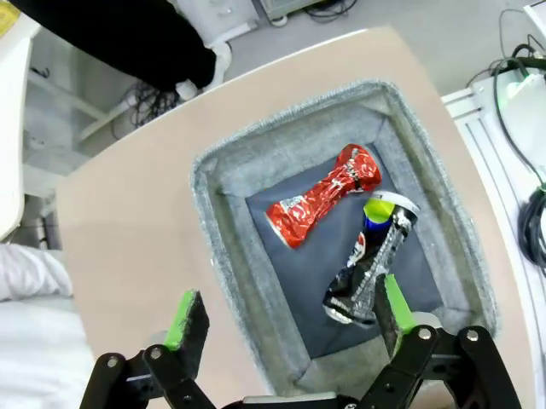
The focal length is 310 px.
So how far away from us is the spot at (264, 245) in this picture? Roughly is fine. Use a full sentence. Seen from the camera, the spot at (264, 245) lies at a depth of 13 in.
I'm trying to tell which is farther from the camera, the spot at (475, 184) or the spot at (89, 180). Use a full sentence. Between the spot at (475, 184) and the spot at (89, 180), the one lying at greater depth is the spot at (89, 180).
From where this photo was taken, how far away is the black can near (368, 265)? Roughly is fine. Use a full sentence. The camera is separated from the black can near (368, 265) by 11 in.
Compare the depth of the red can near (325, 208) and the spot at (300, 20). Which is farther? Use a full sentence. Measured from the camera, the farther of the red can near (325, 208) and the spot at (300, 20) is the spot at (300, 20).
Need the closer of the spot at (387, 292) and the spot at (88, 290) to the camera. Use a full sentence. When the spot at (387, 292) and the spot at (88, 290) are compared by distance to the camera, the closer is the spot at (387, 292).
What distance separates the spot at (408, 321) from the camera? Roughly is fine. Use a full sentence. From where the picture was taken, the spot at (408, 321) is about 4 in away.
What's the straight distance from the black can near (368, 265) over to the red can near (325, 208)? Roughly is fine. Use a full sentence. Between the black can near (368, 265) and the red can near (325, 208), the distance is 3 in.
How far apart are the spot at (89, 180) and the spot at (264, 245) in real space, point to point? Roughly is fine. Use a full sentence. The direct distance between the spot at (89, 180) and the spot at (264, 245) works out to 12 in.
